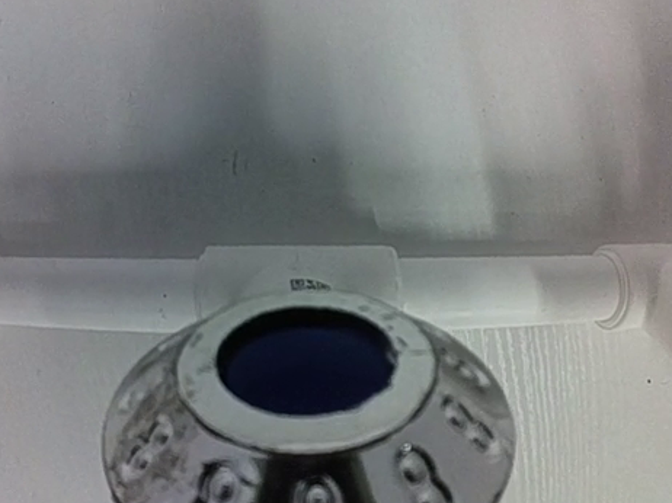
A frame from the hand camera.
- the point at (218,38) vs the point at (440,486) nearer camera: the point at (440,486)
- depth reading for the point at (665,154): 188 millimeters
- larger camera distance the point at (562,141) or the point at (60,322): the point at (562,141)
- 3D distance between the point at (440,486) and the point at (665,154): 198 millimeters
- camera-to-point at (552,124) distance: 182 millimeters
